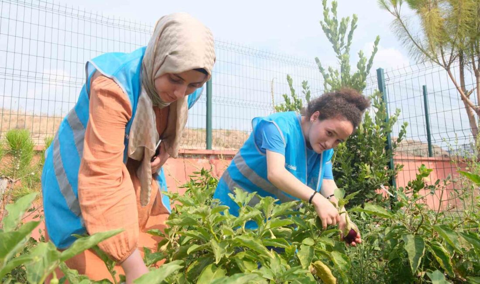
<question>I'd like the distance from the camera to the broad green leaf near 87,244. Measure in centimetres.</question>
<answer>About 119 cm</answer>
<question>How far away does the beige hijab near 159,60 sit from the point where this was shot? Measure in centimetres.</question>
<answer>About 193 cm</answer>
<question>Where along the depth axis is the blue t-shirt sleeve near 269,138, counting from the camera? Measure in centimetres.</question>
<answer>About 257 cm</answer>
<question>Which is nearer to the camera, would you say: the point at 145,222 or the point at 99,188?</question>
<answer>The point at 99,188</answer>
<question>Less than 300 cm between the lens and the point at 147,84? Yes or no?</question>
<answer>Yes</answer>
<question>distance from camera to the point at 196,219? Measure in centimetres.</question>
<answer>About 162 cm</answer>
